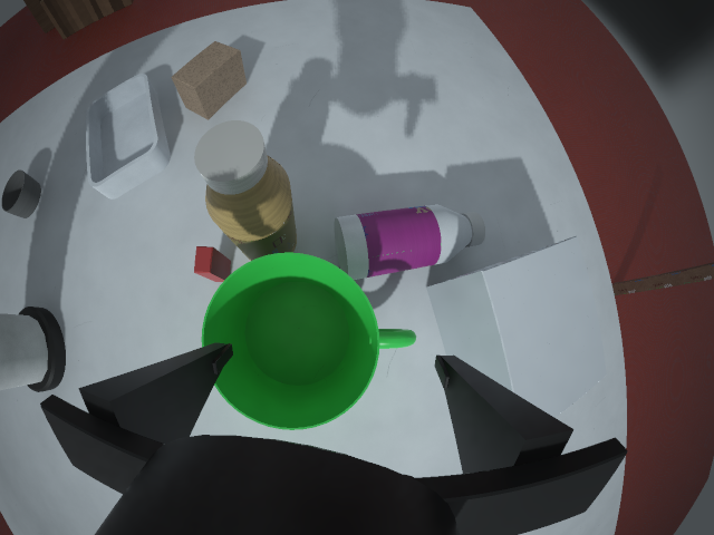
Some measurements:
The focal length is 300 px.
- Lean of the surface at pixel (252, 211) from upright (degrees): 21
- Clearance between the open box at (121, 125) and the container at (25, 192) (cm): 10.4
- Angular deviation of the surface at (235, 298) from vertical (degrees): 1
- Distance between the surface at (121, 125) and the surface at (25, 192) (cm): 14.5
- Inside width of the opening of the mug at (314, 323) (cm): 9.0
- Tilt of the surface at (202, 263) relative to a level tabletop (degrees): 0
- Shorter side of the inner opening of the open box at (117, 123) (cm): 7.6
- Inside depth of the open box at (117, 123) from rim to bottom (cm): 2.9
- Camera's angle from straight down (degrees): 13
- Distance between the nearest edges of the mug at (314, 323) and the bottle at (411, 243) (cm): 1.1
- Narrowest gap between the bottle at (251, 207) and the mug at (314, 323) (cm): 1.2
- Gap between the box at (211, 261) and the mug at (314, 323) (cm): 2.6
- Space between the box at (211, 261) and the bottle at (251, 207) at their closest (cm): 1.4
